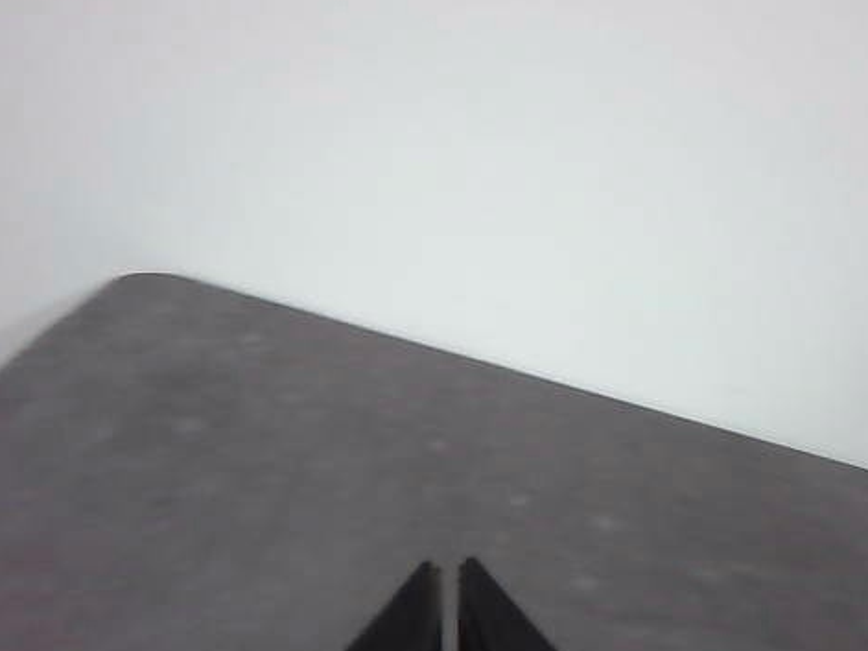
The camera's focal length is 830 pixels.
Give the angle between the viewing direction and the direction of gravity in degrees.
Around 65 deg.

